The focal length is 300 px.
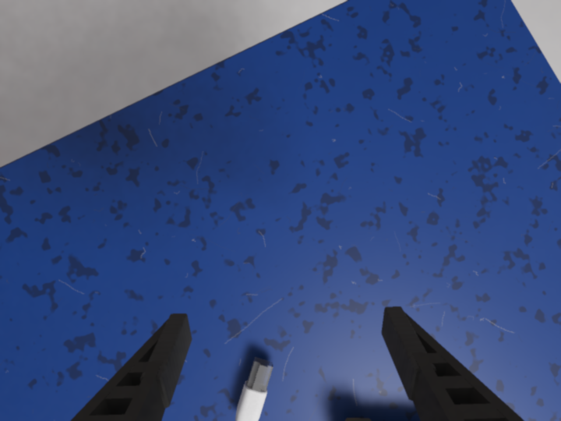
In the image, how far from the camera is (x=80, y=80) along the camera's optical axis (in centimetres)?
109.2

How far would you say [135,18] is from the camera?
1119mm

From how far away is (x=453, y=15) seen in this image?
0.686 ft

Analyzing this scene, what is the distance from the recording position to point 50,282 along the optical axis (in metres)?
0.184

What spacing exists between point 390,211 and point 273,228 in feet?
0.259

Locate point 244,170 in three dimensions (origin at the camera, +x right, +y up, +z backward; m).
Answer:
(-0.024, 0.026, -0.194)

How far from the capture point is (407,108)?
202mm

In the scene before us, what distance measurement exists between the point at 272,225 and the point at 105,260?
4.23 inches

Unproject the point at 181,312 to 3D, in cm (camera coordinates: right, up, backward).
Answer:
(-6.2, -6.4, -18.6)

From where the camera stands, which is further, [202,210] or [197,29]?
[197,29]

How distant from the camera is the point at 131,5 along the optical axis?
1.122 meters

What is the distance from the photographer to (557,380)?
19.3cm

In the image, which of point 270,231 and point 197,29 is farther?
point 197,29

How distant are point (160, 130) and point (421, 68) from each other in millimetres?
183

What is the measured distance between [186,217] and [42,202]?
3.58 inches

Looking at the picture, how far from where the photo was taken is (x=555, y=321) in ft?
0.642
